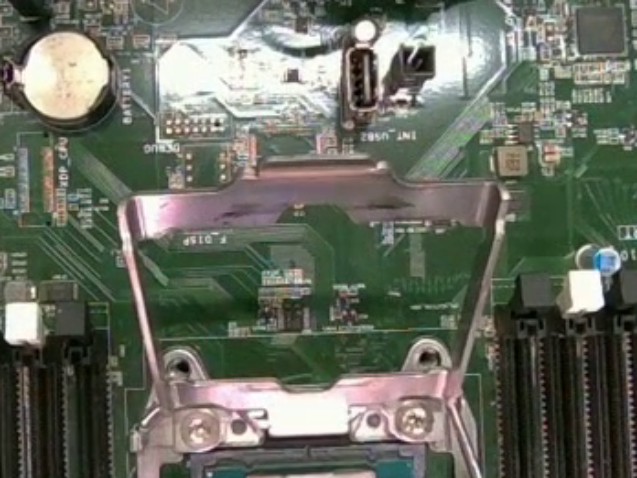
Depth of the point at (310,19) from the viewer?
The depth is 0.168 meters.
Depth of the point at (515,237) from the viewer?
The depth is 0.168 meters.
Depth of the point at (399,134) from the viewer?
The depth is 0.168 meters.
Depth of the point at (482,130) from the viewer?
The depth is 0.169 meters.
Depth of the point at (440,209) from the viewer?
The depth is 0.167 meters.
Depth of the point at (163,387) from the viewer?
The depth is 0.156 meters.
